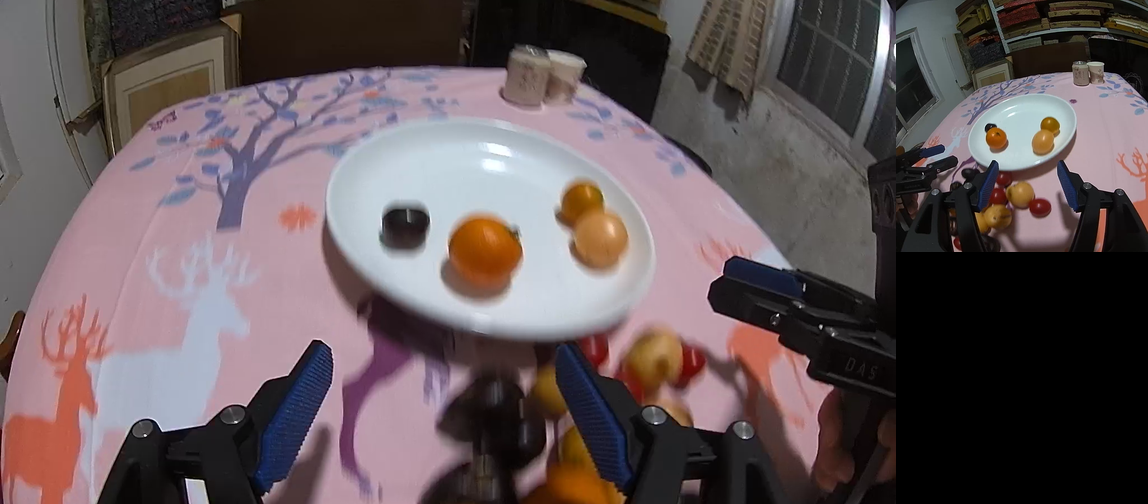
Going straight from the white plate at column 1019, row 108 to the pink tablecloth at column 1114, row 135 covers 0.268 m.
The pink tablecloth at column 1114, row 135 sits 0.195 m from the camera.
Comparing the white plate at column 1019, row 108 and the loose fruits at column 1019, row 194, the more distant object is the white plate.
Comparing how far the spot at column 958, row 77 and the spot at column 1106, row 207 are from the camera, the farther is the spot at column 958, row 77.
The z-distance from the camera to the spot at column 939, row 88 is 1.153 m.
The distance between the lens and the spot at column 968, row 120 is 0.422 m.
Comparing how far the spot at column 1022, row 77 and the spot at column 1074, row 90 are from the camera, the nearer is the spot at column 1074, row 90.
